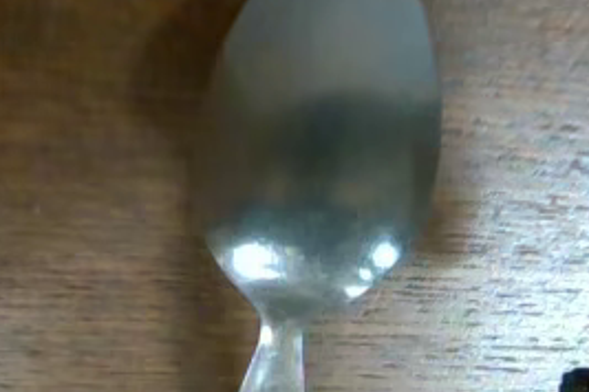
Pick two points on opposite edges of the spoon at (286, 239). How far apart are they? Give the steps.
True span ≈ 2.4 cm
Edge pixels: (203, 227), (399, 256)
Apparent span = √((399 − 203)² + (256 − 227)²) = 198 px
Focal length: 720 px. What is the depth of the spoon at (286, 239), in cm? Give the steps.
Distance from the camera = focal length × true span ÷ apparent span = 720 × 2.4 ÷ 198 = 8.7 cm
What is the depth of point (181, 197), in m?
0.100
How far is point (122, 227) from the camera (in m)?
0.101
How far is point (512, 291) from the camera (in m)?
0.110
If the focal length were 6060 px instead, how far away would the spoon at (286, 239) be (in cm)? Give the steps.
Distance from the camera = focal length × true span ÷ apparent span = 6060 × 2.4 ÷ 198 = 73.5 cm
